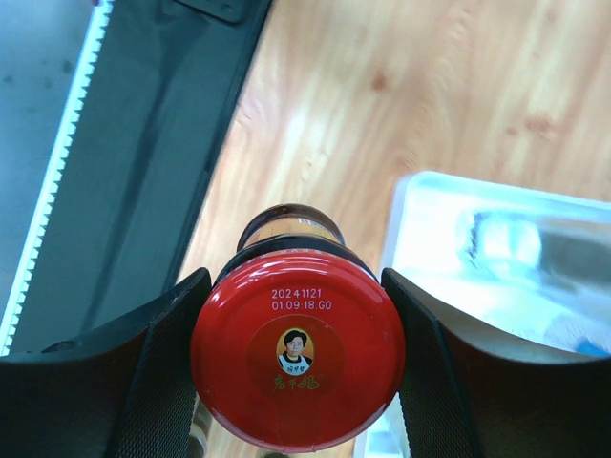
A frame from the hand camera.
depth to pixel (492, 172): 37 cm
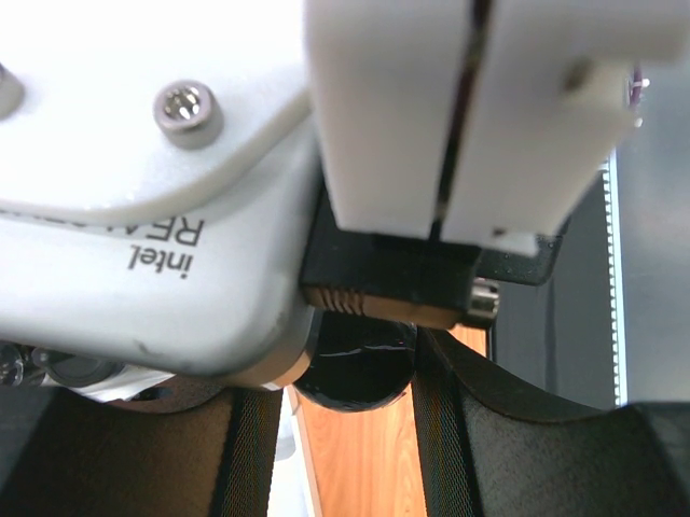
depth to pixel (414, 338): 12 cm
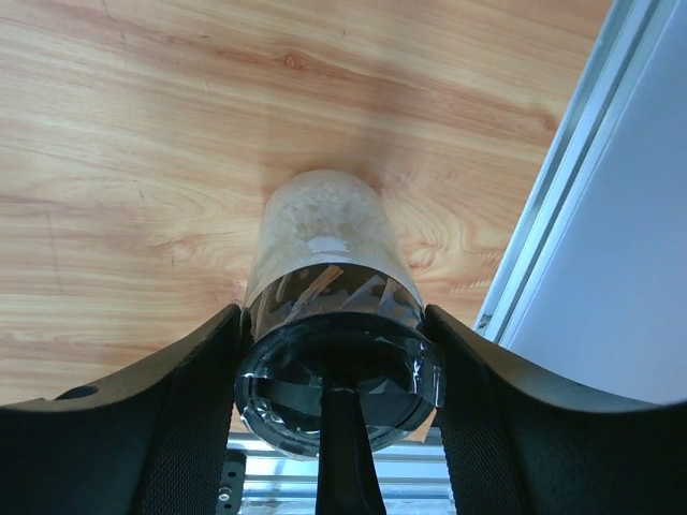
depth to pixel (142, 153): 21 cm
